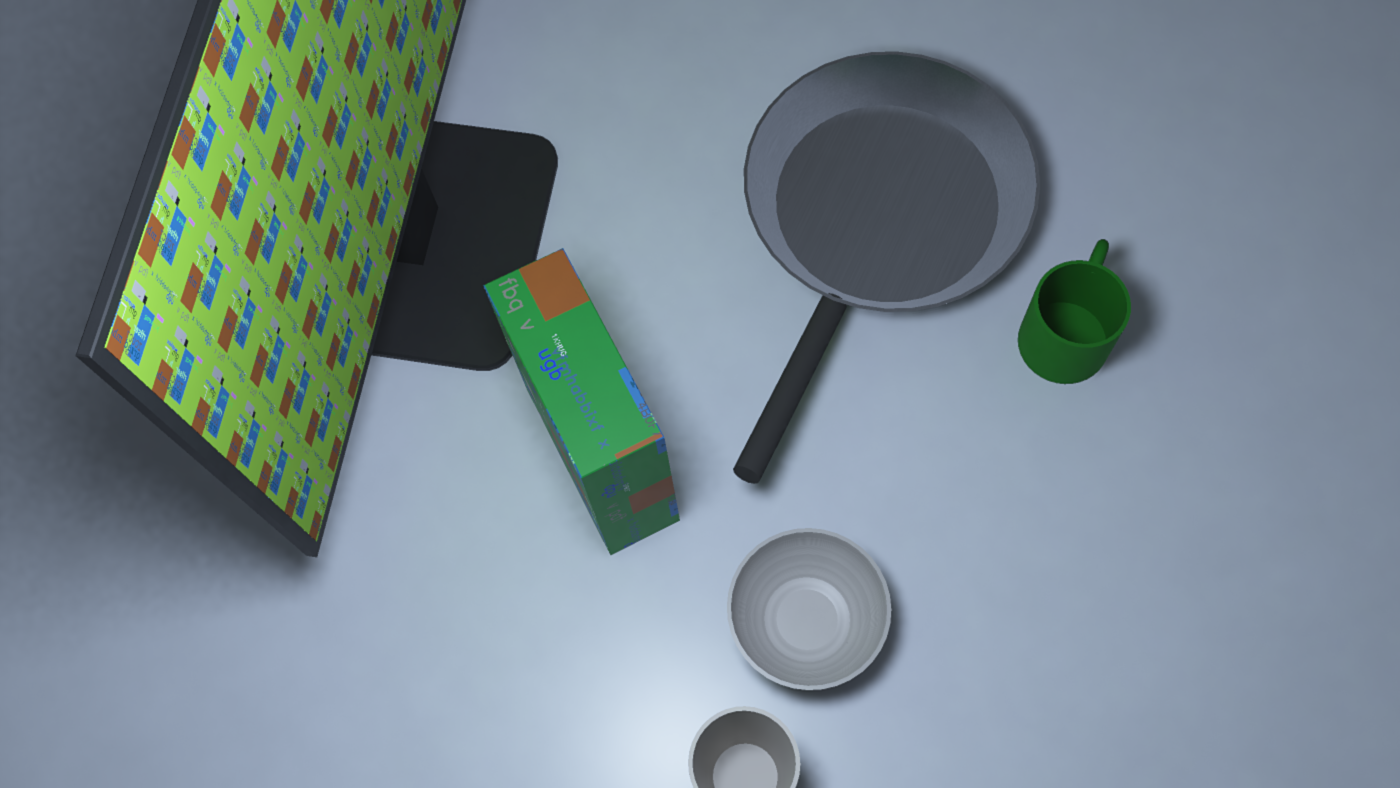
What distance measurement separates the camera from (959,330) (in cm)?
118.7

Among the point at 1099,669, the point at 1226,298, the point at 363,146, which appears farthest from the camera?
the point at 1226,298

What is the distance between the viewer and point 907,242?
3.977 feet

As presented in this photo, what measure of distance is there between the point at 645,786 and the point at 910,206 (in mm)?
517

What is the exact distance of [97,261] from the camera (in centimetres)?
124.0

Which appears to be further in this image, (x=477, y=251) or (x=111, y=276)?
(x=477, y=251)

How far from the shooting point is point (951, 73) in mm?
1226

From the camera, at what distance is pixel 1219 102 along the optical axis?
125.2cm

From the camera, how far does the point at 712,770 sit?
1063 mm

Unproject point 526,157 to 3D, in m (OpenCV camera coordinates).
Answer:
(-0.148, -0.202, 1.248)

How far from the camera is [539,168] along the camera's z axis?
1.244 meters

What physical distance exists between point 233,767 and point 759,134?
0.644 metres

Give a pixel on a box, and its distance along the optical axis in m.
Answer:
[586, 400], 0.963 m

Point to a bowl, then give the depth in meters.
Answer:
(809, 609), 1.107 meters

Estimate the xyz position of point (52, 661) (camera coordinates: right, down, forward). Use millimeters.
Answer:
(-495, 205, 1119)

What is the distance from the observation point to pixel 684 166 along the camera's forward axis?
1.250 m

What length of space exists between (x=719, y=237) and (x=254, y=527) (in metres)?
0.443

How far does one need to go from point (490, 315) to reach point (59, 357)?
0.360m

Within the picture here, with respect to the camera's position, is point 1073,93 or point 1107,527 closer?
point 1107,527
